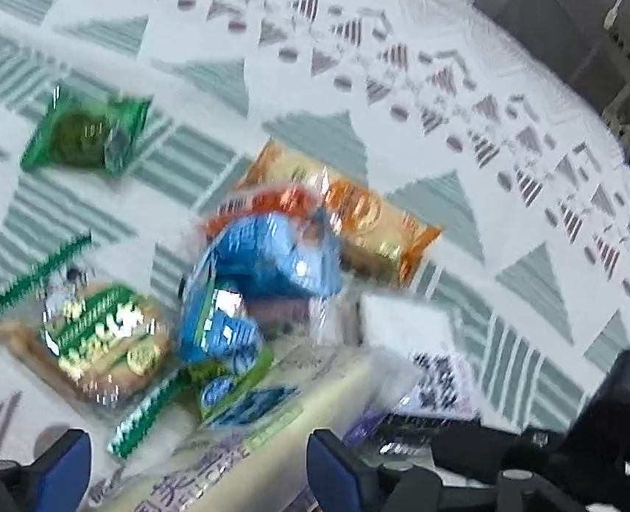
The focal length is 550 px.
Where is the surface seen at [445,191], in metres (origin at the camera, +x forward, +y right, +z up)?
(0.350, 0.086, 0.042)

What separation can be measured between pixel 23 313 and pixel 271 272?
9.4 cm

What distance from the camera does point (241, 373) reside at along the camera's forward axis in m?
0.190

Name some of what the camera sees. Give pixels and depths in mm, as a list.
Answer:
- long cream cake bar (229, 481): 146 mm
- green-striped biscuit (95, 334): 183 mm
- patterned bed (279, 60): 385 mm
- blue packet (265, 275): 197 mm
- green packet (87, 136): 246 mm
- orange pack (361, 216): 268 mm

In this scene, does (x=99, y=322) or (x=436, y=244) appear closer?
(x=99, y=322)

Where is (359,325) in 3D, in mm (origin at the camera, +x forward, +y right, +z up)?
(236, 20, -30)

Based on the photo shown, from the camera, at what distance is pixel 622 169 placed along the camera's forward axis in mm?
542

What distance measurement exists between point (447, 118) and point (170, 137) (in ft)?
0.752

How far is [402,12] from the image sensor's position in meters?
0.545

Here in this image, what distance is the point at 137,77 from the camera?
0.314m

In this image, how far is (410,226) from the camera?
10.91 inches

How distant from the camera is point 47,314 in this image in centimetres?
18.0

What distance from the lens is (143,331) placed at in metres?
0.193

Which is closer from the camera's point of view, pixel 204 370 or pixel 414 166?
pixel 204 370

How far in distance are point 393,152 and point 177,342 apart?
0.227 metres

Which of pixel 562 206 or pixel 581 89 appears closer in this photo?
pixel 562 206

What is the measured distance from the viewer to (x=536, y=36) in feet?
3.187

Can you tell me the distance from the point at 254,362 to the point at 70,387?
0.219 feet
